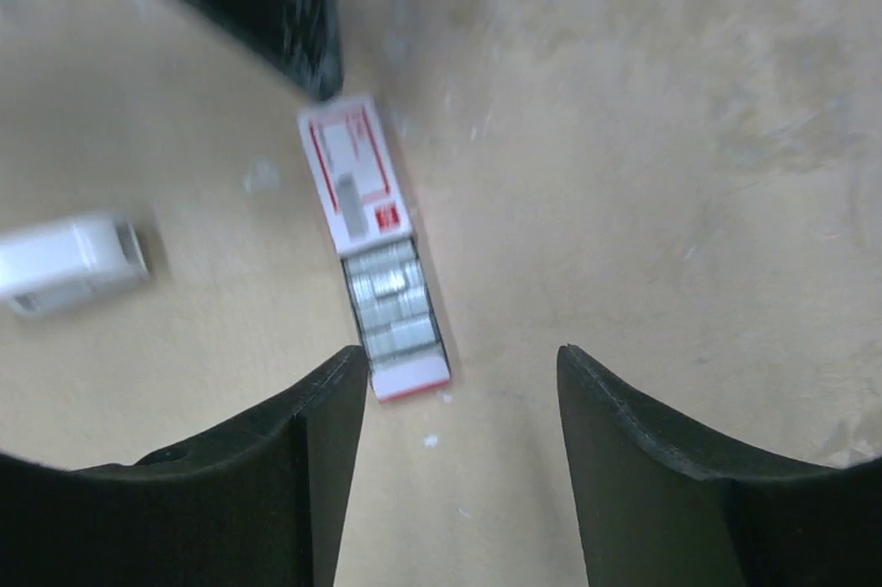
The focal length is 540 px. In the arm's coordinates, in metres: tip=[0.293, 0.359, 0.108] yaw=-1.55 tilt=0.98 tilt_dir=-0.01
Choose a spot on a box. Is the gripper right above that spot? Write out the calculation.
Box: at (343, 135)
Where the gripper would land: (453, 351)
Gap right in the picture ≈ -0.051 m
Gap up in the picture ≈ 0.098 m
Picture right, in the arm's axes = (cos(yaw), sin(yaw)) = (cos(-1.55), sin(-1.55)) = (0.021, -1.000)
Picture up, in the arm's axes = (-sin(yaw), cos(yaw)) = (1.000, 0.021)
Move = gap right · picture right + gap up · picture up = -0.051 · (0.021, -1.000) + 0.098 · (1.000, 0.021) = (0.097, 0.053) m
Goal = tip + move = (0.293, 0.359) + (0.097, 0.053) = (0.390, 0.412) m
Length of the move = √(0.097² + 0.053²) = 0.111 m
Lined up (within 0.02 m)? 0.111 ≥ 0.02, so no
